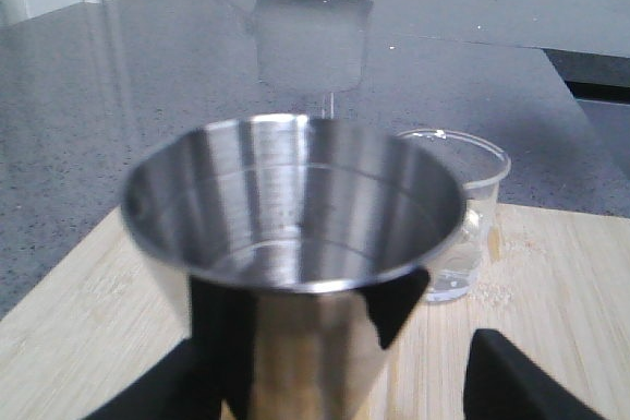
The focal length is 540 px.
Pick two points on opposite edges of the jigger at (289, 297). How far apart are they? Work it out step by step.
Real span ≈ 3.7 cm
Edges: (127, 224), (392, 343)
Apparent span = √((392 − 127)² + (343 − 224)²) = 290 px
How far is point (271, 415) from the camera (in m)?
0.078
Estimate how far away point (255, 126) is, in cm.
9.0
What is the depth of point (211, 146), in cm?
8.6
